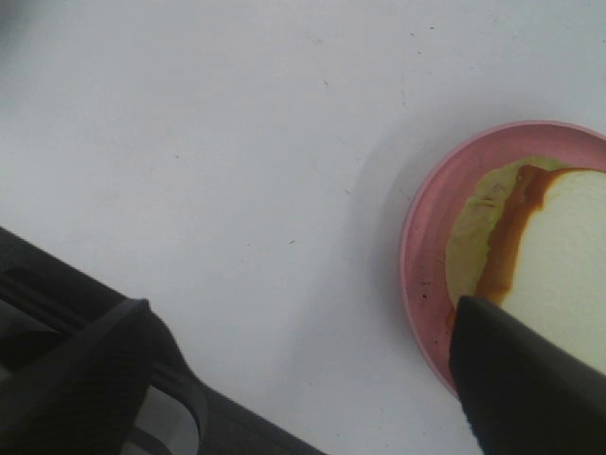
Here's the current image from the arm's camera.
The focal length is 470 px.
the sandwich seen at x=568, y=257 z distance from camera: 29.7 centimeters.
the pink plate seen at x=426, y=238 camera range: 33.9 centimeters.
sensor-to-spot at x=242, y=135 distance: 34.1 centimeters.
the spot at x=102, y=281 camera distance: 32.5 centimeters.
the spot at x=537, y=270 range from camera: 29.5 centimeters.
depth to the spot at x=481, y=236: 32.3 centimeters.
the spot at x=339, y=81 observed depth: 35.1 centimeters.
the spot at x=239, y=284 camera range: 33.0 centimeters.
